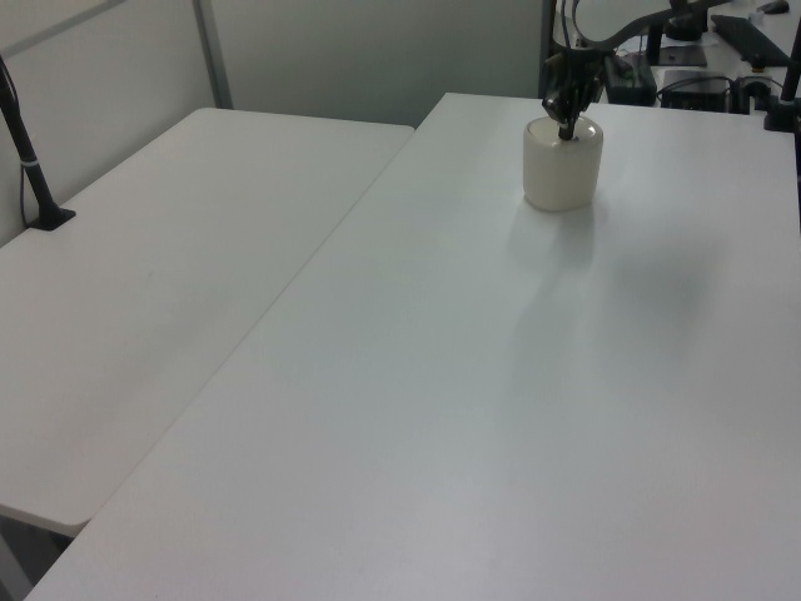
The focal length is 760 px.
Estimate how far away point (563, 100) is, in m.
1.27
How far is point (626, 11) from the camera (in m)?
1.01
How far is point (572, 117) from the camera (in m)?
1.31
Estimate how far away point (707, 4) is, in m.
0.95
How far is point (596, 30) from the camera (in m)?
1.04
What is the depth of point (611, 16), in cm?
102.4
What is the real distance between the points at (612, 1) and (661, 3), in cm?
6.5
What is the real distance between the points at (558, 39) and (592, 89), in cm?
14.3
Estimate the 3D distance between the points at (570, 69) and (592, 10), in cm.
19.3
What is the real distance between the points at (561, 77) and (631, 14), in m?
0.23
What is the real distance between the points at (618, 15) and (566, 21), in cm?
16.4
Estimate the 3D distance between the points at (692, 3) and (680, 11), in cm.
1.9
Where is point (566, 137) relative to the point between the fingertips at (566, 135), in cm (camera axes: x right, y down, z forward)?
-0.2, 0.5, -1.1
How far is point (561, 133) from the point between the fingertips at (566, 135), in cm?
1.7
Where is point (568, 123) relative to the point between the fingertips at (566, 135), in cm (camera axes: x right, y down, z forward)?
-0.2, -1.5, -3.1
